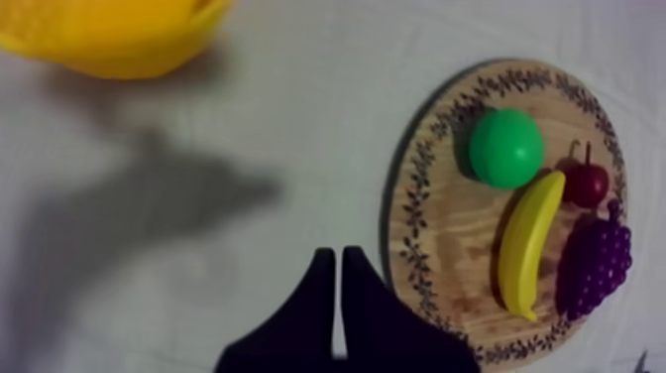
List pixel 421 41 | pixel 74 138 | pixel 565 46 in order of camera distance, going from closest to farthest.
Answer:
pixel 74 138 → pixel 421 41 → pixel 565 46

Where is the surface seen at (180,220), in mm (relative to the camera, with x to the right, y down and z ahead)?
(-122, 25, 290)

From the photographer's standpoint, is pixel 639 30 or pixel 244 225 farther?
pixel 639 30

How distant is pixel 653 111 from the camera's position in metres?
0.399

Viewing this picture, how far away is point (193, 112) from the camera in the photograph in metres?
0.289

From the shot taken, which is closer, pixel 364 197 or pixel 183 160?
pixel 183 160

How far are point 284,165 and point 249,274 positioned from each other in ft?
0.308

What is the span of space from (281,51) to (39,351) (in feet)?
1.189

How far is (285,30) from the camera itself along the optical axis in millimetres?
300

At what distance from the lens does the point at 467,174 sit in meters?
0.332

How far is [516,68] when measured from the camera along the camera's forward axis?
12.92 inches

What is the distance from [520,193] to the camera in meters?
0.348

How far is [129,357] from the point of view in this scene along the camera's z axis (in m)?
0.282

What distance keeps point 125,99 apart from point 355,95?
19.3cm

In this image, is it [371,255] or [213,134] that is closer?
[213,134]

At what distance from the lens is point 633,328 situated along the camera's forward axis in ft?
1.362

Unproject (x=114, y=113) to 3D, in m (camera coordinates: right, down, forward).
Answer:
(-0.180, -0.062, 0.274)

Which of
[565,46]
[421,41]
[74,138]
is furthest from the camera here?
[565,46]

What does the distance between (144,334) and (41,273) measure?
112 mm

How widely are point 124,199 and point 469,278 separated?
0.316 meters

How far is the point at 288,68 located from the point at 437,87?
133 mm

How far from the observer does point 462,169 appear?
32.9 cm

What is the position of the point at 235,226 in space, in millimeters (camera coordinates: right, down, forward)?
(-78, 30, 300)
